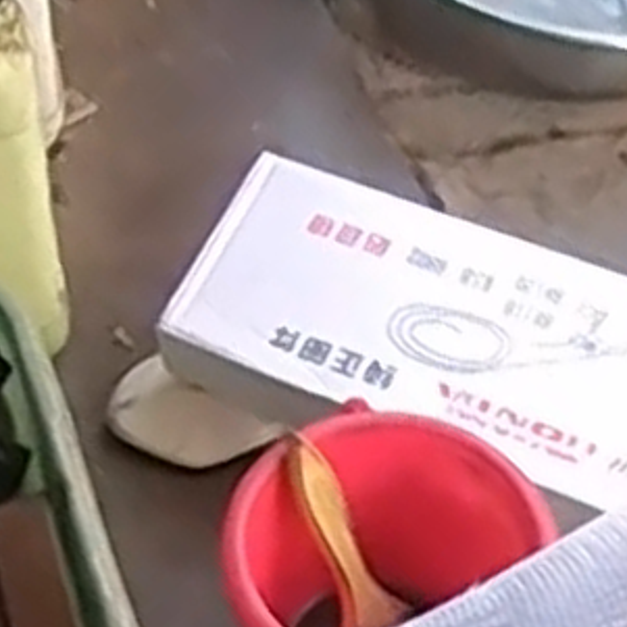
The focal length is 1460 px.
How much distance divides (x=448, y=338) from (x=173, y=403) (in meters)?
0.172

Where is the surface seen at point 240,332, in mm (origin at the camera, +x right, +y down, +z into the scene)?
(-41, 11, 820)

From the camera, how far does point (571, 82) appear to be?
3.754ft

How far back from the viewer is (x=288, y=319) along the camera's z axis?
0.820 metres

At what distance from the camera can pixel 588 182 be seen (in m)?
1.072

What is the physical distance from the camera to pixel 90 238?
959 millimetres

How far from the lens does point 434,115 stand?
1.110 m

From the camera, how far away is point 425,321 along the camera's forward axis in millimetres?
821

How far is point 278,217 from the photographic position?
85.6 centimetres

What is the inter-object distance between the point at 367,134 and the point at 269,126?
72 mm

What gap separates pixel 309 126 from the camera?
42.15 inches

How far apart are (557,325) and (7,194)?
313 mm

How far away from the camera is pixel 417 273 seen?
0.835 m

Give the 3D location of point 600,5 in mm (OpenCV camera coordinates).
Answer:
(239, -256, 1217)

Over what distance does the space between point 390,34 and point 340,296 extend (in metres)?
0.418

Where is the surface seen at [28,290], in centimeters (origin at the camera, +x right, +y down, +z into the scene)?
(-16.5, -1.3, 84.8)

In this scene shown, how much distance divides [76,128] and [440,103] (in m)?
0.278
